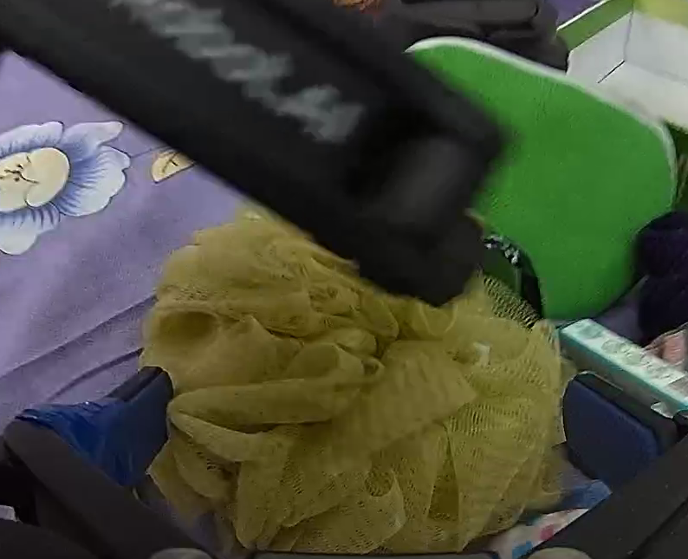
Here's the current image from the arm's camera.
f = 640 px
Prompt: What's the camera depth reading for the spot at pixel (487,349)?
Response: Approximately 15.8 centimetres

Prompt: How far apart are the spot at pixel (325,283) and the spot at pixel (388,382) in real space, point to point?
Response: Approximately 2.7 centimetres

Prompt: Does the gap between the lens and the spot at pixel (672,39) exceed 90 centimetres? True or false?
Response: False

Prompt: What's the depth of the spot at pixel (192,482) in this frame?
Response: Approximately 14.8 centimetres

